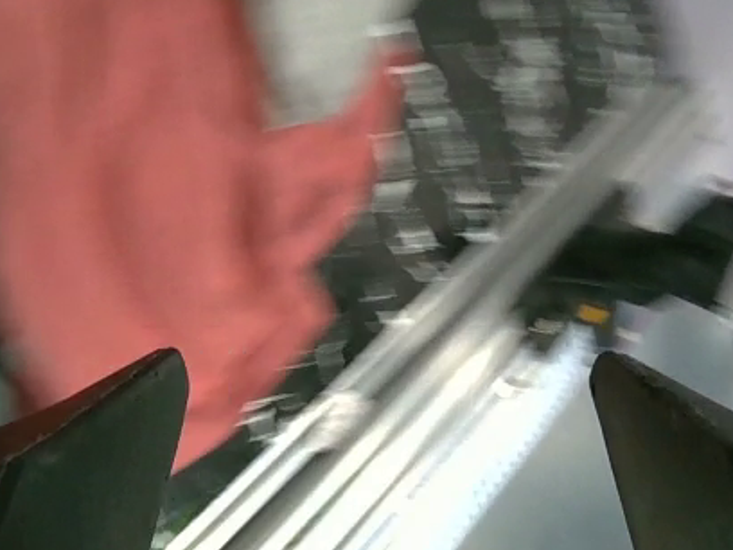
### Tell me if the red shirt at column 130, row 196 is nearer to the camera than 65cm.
yes

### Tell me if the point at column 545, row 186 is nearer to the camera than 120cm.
yes

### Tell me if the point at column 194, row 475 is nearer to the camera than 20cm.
no

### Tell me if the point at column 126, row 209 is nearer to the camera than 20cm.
no

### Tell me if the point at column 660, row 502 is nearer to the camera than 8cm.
no

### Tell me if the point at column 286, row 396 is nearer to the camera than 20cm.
no

